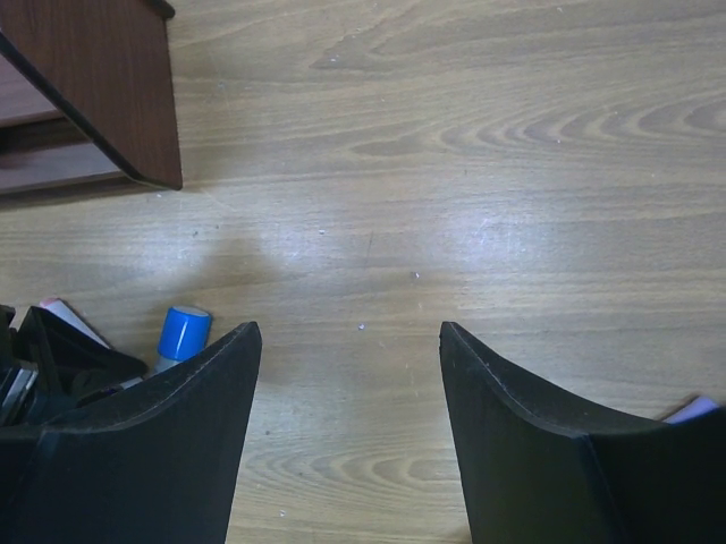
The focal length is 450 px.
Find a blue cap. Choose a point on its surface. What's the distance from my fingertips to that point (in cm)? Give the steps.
Where the fingertips would meet: pixel (347, 333), depth ≈ 14.9 cm
Blue cap: pixel (187, 323), depth ≈ 28.7 cm
Ahead = object depth - fingertip depth = 28.7 - 14.9 = 13.8 cm
Right of the fingertips ≈ -10.9 cm
Down from the fingertips ≈ 1.2 cm
Total distance = √(ahead² + right² + down²) = √(13.8² + (-10.9)² + 1.2²) = 17.6 cm
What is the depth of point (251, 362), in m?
0.139
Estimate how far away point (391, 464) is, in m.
0.291
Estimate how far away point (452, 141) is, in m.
0.284
